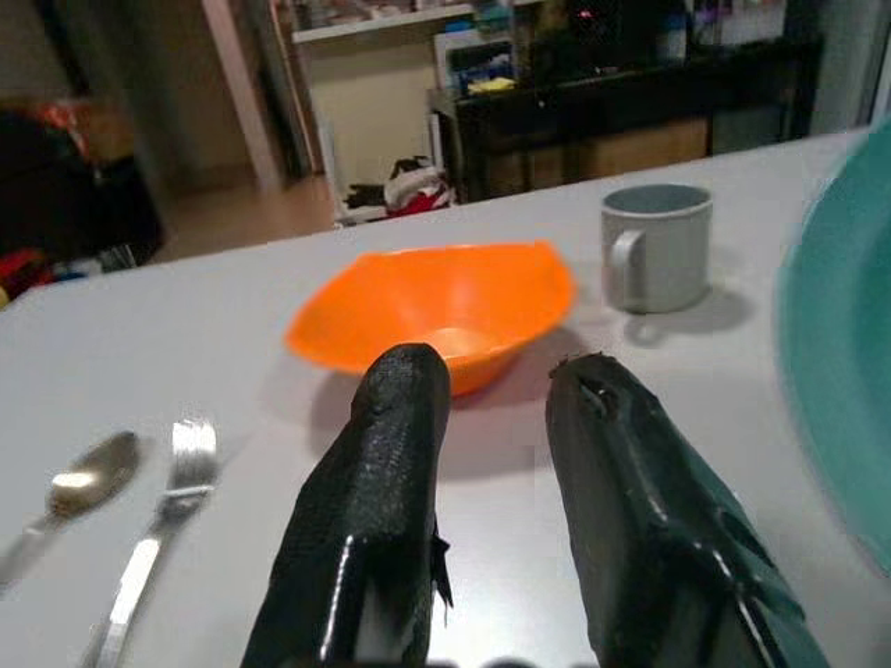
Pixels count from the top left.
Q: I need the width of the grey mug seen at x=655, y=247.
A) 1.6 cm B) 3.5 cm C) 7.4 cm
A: C) 7.4 cm
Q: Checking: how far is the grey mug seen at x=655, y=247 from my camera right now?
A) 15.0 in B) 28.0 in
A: A) 15.0 in
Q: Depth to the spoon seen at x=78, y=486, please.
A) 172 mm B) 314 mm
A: B) 314 mm
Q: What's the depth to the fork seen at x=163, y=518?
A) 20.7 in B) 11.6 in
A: B) 11.6 in
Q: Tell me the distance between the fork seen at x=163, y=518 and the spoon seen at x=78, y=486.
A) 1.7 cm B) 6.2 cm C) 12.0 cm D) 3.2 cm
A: B) 6.2 cm
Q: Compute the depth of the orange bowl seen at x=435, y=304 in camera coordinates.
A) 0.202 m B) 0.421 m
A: B) 0.421 m
